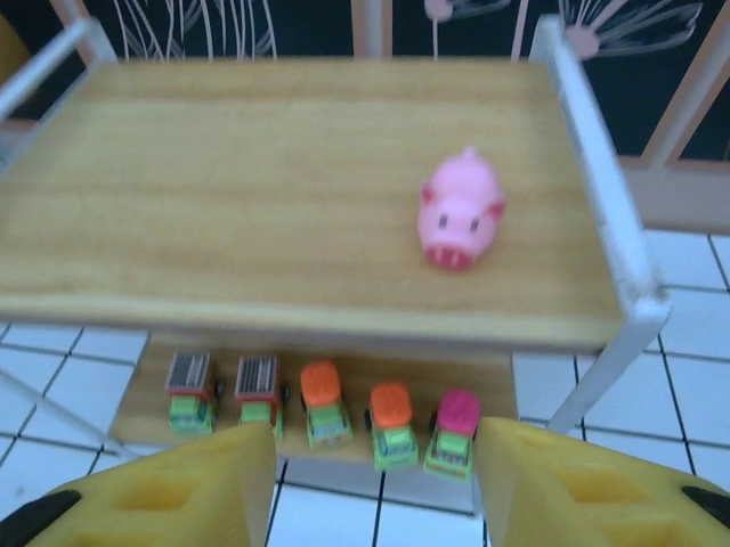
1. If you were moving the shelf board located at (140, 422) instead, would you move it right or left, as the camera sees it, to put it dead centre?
Right
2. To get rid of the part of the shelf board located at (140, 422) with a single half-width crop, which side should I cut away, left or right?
Left
